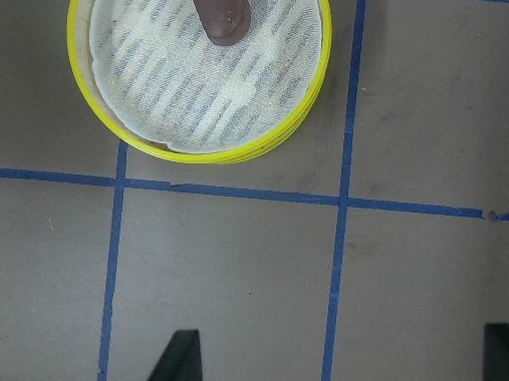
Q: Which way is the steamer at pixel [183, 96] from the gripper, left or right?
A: left
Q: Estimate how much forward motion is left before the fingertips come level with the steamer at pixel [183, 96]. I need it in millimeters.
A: 271 mm
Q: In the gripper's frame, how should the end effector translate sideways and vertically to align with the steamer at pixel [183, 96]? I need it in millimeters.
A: left 123 mm; up 97 mm
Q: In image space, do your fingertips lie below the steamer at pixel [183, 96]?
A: yes
